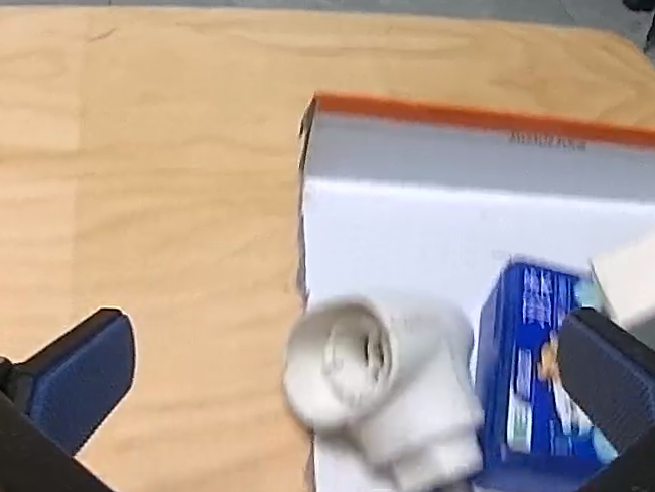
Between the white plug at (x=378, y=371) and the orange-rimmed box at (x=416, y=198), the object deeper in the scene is the orange-rimmed box.
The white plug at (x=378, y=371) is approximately 5.4 cm in width.
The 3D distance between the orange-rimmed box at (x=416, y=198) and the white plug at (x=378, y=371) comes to 11.4 cm.
